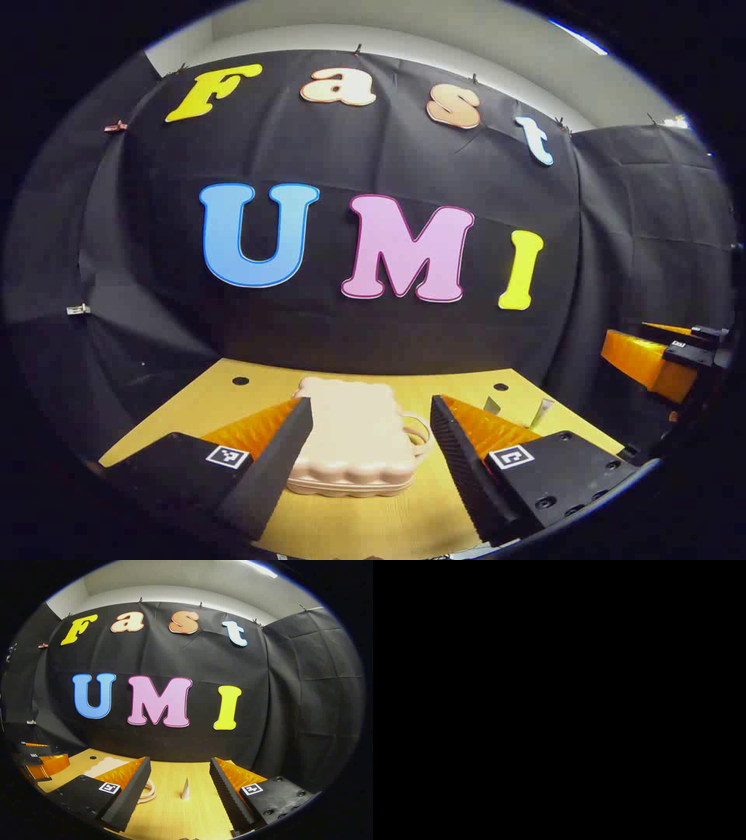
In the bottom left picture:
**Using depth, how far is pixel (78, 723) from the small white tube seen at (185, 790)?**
My estimate is 81.7 cm.

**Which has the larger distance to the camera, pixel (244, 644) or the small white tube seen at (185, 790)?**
Looks like pixel (244, 644).

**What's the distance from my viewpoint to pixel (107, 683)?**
61.7 cm or so.

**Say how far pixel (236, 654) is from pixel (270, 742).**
About 77.0 cm.

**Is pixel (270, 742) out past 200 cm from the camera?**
No.

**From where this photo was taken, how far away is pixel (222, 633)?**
Somewhere near 76.3 cm.

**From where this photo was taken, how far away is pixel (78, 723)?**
Roughly 60.4 cm.

